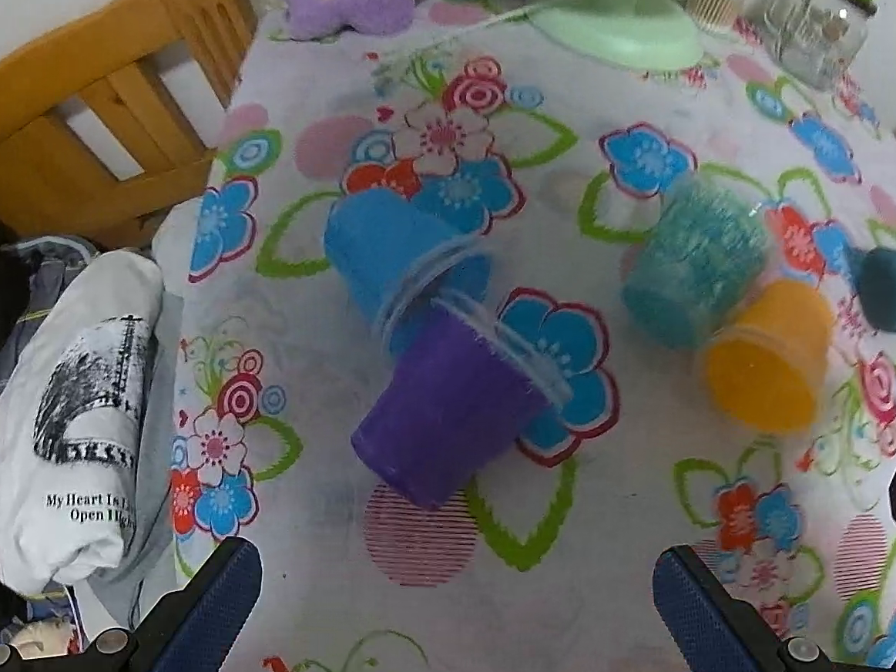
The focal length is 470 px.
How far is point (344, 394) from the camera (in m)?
0.250
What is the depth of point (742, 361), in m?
0.220
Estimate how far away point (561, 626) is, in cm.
21.9
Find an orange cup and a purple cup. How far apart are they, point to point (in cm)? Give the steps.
Orange cup: pixel (742, 357), depth ≈ 21.8 cm
Purple cup: pixel (468, 384), depth ≈ 18.4 cm
Offset in the image plane ≈ 14.9 cm
Depth offset = 21.8 − 18.4 = 3.4 cm
Total distance = √(offset in the image plane² + depth offset²) = √(14.9² + 3.4²) = 15.3 cm
